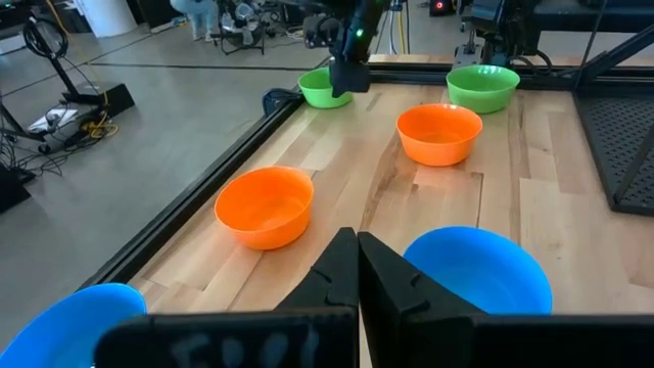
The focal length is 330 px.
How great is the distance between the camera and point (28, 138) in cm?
267.7

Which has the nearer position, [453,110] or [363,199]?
[363,199]

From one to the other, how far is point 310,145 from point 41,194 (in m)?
2.58

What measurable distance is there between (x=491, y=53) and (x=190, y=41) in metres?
5.11

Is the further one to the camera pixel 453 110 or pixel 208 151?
pixel 208 151

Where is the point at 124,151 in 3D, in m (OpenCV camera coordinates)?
(-1.612, -0.278, 2.574)

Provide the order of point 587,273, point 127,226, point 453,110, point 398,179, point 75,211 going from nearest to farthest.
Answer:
point 587,273
point 398,179
point 453,110
point 127,226
point 75,211

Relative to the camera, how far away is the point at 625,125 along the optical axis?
0.48 meters

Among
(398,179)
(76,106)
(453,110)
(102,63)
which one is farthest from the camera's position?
(102,63)

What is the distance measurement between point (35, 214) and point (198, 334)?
278.4 cm

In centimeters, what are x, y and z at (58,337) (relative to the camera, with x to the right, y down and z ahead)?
(-25.6, 14.2, 30.9)

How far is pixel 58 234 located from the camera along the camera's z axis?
6.275 ft

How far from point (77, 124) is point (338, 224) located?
3258 mm

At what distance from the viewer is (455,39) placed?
11.362 ft

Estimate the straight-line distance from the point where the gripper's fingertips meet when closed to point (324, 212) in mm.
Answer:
325

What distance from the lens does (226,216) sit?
15.80 inches

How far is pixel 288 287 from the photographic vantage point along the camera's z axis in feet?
1.15

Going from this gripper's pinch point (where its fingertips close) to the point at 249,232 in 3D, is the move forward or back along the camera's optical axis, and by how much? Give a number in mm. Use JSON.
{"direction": "forward", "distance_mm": 253}

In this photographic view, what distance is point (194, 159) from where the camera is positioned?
2.35 meters

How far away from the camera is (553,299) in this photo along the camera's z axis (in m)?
0.30

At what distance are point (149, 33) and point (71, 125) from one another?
3.18 m

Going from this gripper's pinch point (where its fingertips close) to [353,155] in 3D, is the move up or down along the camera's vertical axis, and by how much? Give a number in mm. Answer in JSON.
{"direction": "up", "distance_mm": 69}

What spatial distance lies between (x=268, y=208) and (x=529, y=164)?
1.193 feet

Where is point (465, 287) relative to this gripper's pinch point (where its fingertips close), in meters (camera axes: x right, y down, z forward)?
(0.121, 0.078, 0.210)

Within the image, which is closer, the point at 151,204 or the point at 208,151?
the point at 151,204

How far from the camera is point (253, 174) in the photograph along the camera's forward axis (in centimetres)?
43.8

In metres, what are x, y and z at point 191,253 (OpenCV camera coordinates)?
(-0.170, 0.081, 0.406)
